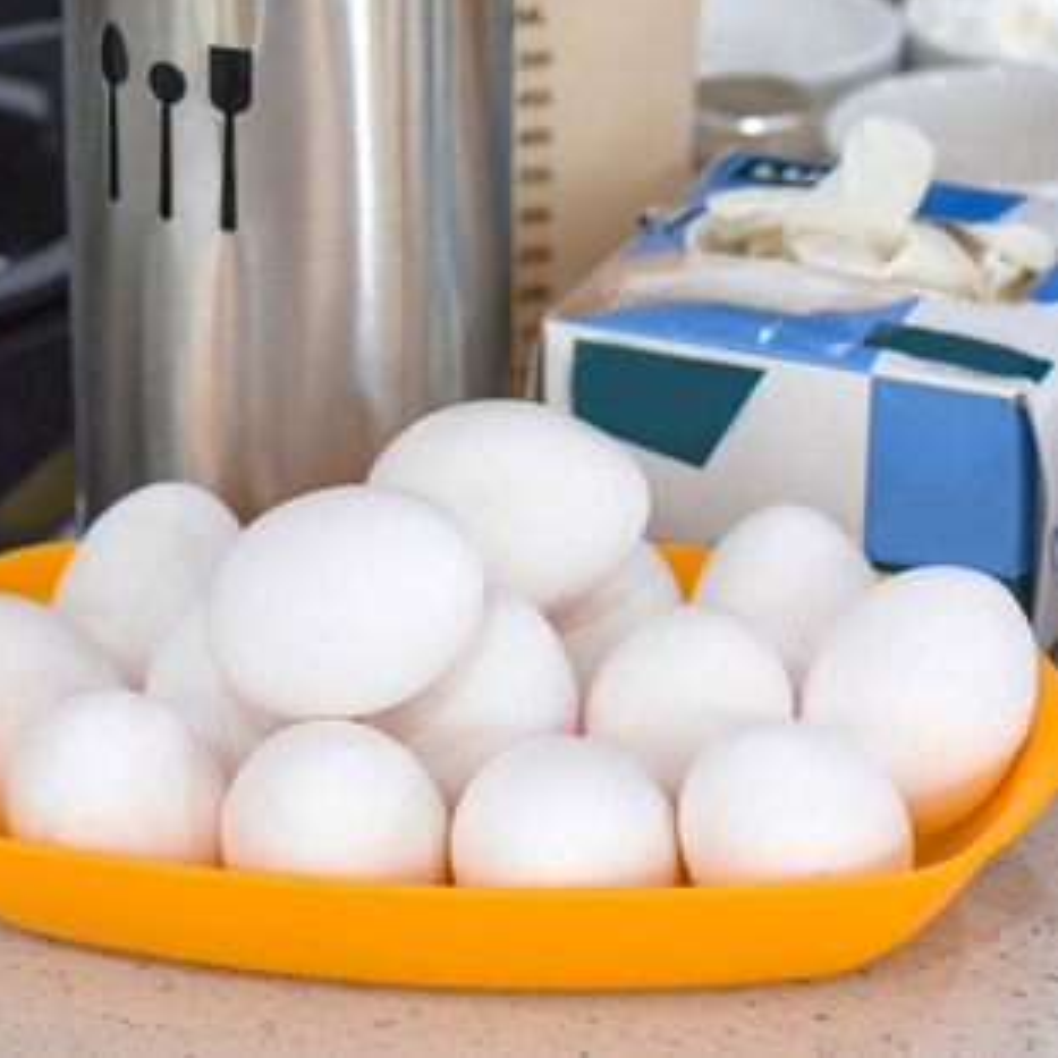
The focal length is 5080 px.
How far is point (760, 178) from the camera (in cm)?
131.1
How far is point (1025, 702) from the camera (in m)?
1.111
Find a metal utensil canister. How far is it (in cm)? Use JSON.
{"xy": [284, 175], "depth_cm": 121.2}
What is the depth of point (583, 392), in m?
1.233
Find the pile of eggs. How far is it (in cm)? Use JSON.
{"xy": [477, 685], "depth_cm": 111.1}
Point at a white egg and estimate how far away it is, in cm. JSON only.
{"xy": [341, 603], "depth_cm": 109.5}
